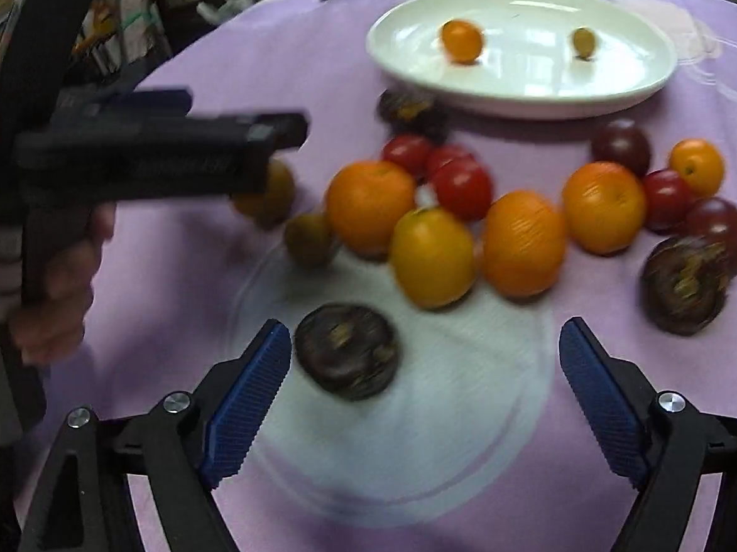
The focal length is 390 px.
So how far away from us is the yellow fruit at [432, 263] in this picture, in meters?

About 0.152 meters.

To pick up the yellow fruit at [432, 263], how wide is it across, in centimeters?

I'd estimate 3.5 centimeters.

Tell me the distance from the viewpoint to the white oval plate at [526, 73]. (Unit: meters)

The camera is 0.282 meters from the white oval plate at [526, 73].

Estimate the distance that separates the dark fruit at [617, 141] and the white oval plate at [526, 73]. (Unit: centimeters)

The distance is about 12.2 centimeters.

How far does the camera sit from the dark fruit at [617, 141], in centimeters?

18.6 centimeters from the camera.

